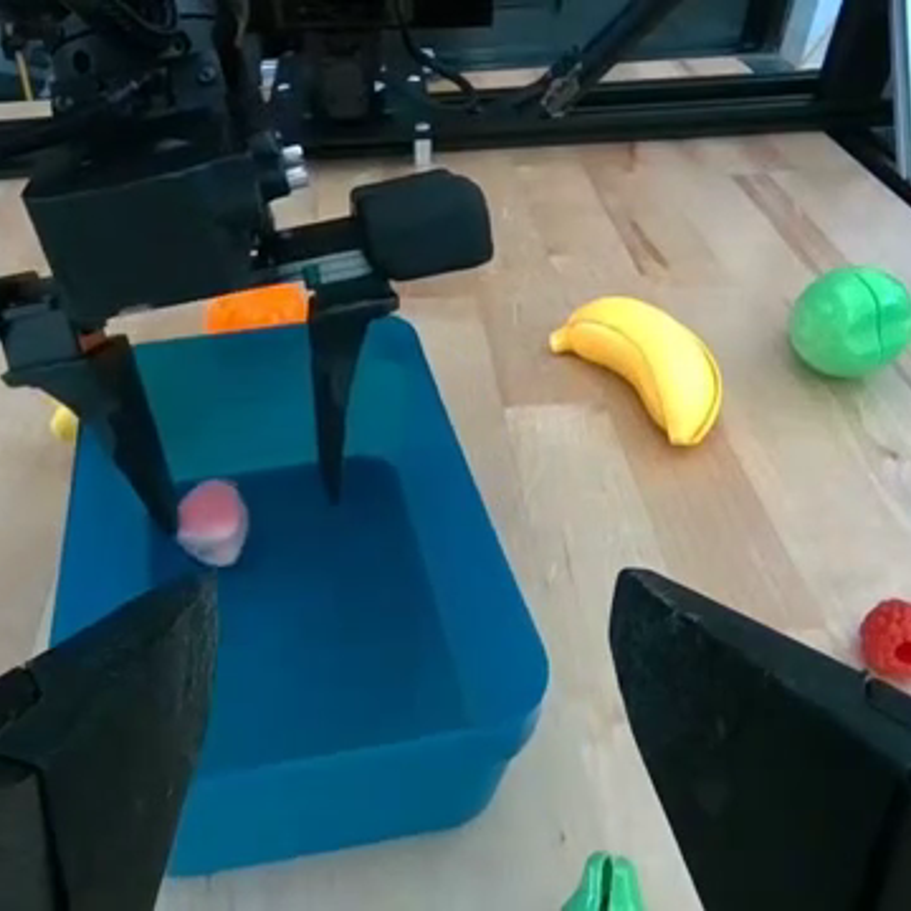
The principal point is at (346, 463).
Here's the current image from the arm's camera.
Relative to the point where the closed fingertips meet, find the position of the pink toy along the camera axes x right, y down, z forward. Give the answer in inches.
-2.3, 0.0, 7.7
